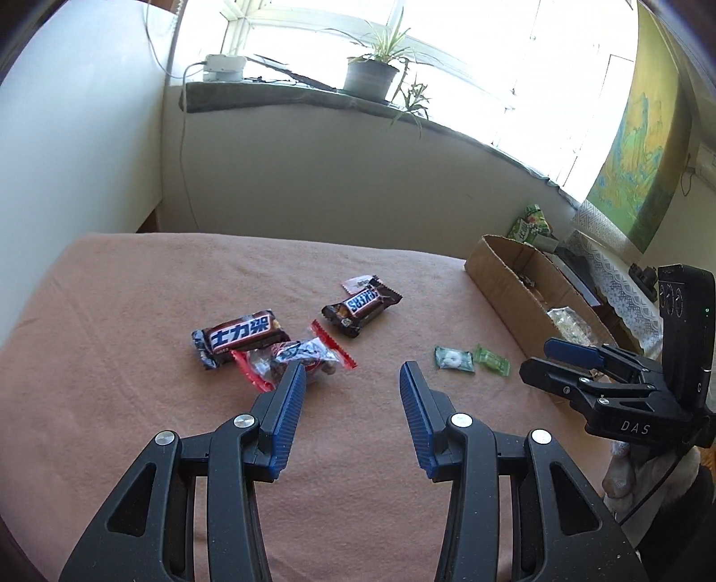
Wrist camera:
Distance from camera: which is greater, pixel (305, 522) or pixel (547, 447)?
Pixel (305, 522)
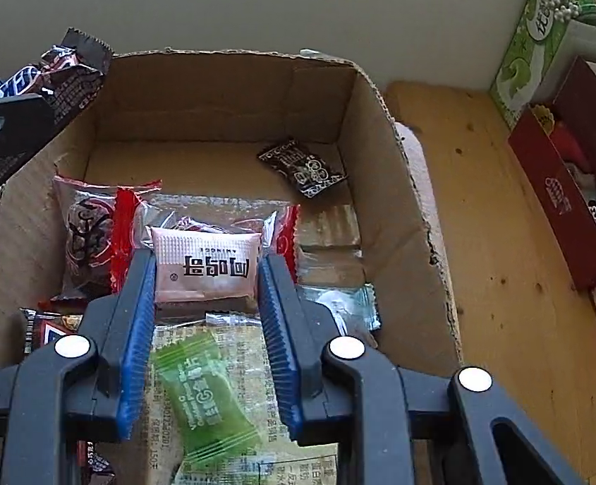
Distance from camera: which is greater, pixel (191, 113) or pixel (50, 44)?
Pixel (50, 44)
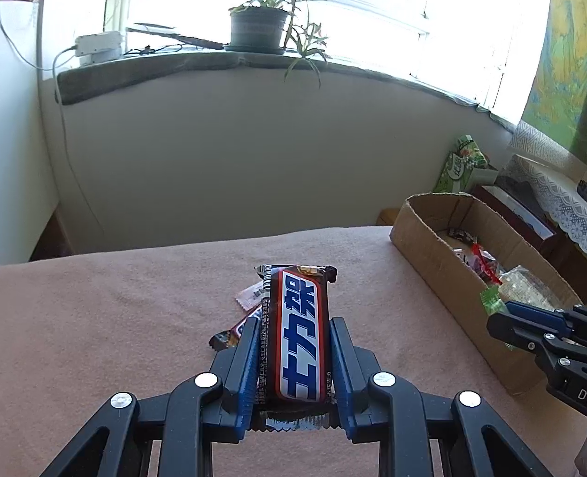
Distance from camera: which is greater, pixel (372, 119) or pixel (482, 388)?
Pixel (372, 119)
